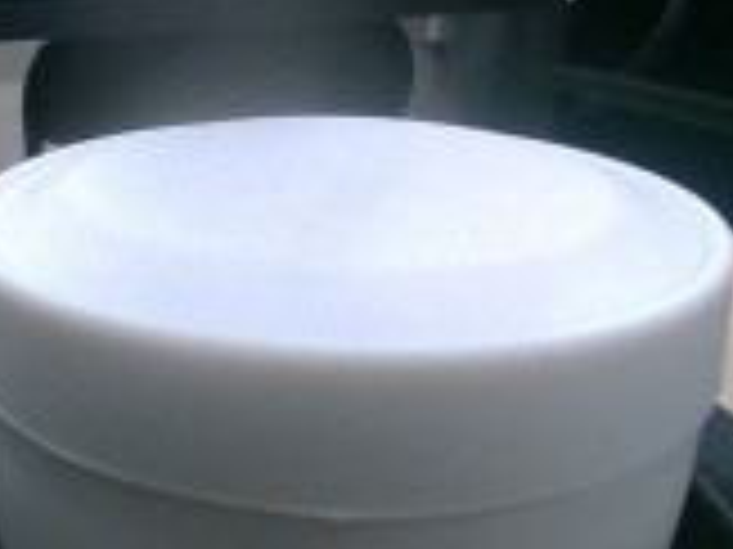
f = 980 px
How much distance separates the camera from the surface at (x=218, y=2)?
Answer:
16.3 inches.
Could you estimate how far the surface at (x=290, y=195) is from the camera?
Answer:
3.2 inches.
As seen in the photo, which lies farther from the camera: the surface at (x=20, y=38) or the surface at (x=559, y=15)?
Answer:
The surface at (x=559, y=15).
Tell me whether the surface at (x=159, y=74) is closer to the camera than the surface at (x=699, y=110). True or false?
Answer:
False.
Please report the distance between the lens and the surface at (x=42, y=533).
Answer:
2.6 inches.
The surface at (x=42, y=533) to the surface at (x=20, y=38), how far?
Answer:
13.5 inches.
The surface at (x=699, y=110) and the surface at (x=559, y=15): distance?
Answer:
3.7 inches.
